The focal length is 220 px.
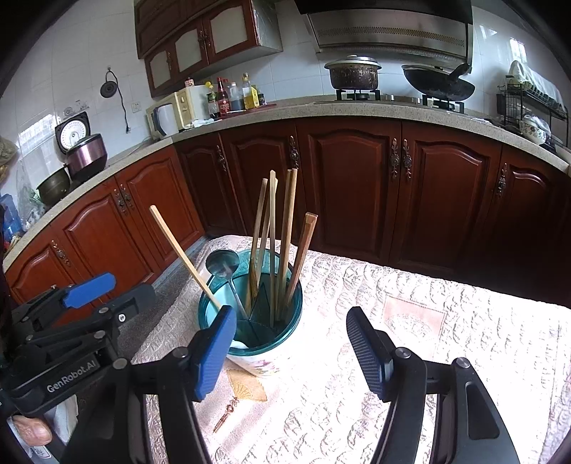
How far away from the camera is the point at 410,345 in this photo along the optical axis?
0.263 metres

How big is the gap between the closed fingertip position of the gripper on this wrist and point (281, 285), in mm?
127

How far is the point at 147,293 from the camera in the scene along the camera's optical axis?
0.133 m

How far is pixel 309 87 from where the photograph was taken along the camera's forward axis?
1.073m

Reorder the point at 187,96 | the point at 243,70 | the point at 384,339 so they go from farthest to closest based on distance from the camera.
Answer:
the point at 243,70 > the point at 187,96 > the point at 384,339

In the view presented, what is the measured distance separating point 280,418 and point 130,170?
1.230 meters

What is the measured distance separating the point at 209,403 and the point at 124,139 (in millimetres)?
1800

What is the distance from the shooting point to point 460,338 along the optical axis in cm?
23.3

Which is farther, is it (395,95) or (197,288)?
(395,95)

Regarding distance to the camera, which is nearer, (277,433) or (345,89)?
(277,433)

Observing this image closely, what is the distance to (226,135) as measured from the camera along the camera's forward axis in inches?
35.85

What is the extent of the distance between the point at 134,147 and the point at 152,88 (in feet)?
1.834

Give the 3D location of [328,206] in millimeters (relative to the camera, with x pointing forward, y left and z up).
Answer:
(943, -175, 200)

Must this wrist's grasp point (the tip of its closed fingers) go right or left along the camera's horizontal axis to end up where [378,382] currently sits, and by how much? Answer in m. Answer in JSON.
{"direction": "right", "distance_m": 0.033}

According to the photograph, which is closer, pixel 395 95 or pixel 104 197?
pixel 104 197

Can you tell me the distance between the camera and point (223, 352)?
0.093 m

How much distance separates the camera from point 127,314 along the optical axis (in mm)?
110

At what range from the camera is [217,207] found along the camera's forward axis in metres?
1.269

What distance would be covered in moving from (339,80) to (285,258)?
2.974ft

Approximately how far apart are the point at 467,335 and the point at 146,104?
217.4 cm

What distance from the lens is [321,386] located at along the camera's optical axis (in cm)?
25.1

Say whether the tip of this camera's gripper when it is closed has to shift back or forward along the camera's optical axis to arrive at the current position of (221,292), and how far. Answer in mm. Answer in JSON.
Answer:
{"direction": "forward", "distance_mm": 137}

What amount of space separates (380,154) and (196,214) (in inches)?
47.16

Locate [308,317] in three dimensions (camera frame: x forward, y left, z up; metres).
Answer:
(0.336, -0.031, -0.104)

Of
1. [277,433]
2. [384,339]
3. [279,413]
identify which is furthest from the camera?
[279,413]

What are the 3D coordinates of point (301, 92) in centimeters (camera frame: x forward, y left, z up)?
(112.0, -8.0, 100.5)

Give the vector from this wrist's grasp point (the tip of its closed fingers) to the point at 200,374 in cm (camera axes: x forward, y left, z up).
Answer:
(-6.3, 3.3, -0.8)
